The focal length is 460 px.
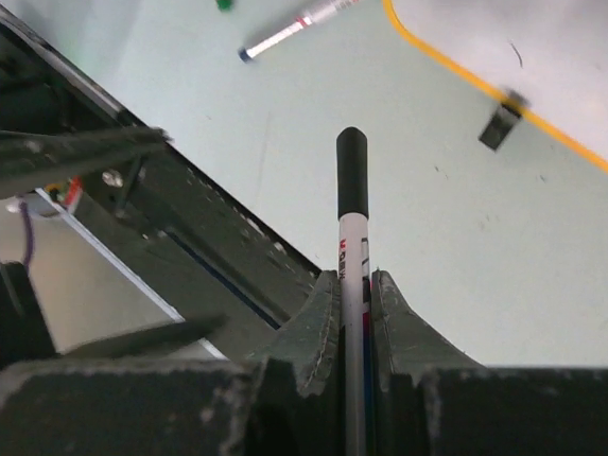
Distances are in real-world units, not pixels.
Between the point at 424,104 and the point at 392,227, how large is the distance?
8.4cm

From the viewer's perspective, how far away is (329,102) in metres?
0.305

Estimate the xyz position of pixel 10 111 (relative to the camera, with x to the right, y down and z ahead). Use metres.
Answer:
(-0.214, -0.086, 0.363)

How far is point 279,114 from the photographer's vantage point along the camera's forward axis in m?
0.324

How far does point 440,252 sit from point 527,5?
158 millimetres

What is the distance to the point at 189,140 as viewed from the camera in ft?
1.200

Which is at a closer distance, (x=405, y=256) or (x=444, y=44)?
(x=444, y=44)

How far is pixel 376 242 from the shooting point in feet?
1.034

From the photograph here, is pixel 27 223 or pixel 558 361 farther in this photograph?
pixel 27 223

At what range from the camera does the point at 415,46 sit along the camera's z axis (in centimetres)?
25.1

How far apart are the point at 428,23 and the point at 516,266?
15.5 centimetres

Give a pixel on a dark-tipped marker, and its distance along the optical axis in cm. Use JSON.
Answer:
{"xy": [306, 19], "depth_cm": 29.7}

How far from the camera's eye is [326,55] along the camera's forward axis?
0.975 ft

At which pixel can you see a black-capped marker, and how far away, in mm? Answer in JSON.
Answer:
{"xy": [351, 173], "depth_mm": 169}

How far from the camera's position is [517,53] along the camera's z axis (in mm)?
206

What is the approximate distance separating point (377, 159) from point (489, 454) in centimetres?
27.9

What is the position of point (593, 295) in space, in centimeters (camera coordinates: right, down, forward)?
(17.6, 4.1, 25.7)

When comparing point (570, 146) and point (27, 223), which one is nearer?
point (570, 146)

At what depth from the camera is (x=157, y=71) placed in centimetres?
36.3
